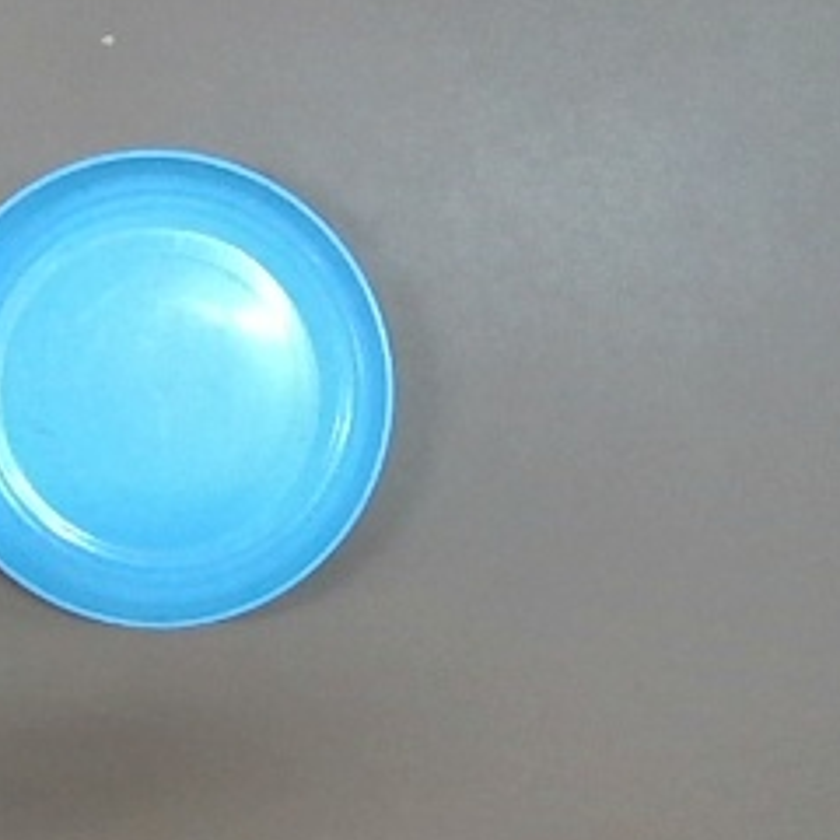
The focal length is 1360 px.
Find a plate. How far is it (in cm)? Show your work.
Location: (152, 369)
Edge pixels: (157, 152), (157, 624)
Apparent span = 624 - 152 = 472 px
True span: about 19.9 cm
Distance from the camera = focal length * true span / apparent span = 1360 * 19.9 / 472 = 57.3 cm
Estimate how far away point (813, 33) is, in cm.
56.5
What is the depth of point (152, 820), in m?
0.610
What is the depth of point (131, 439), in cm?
58.1
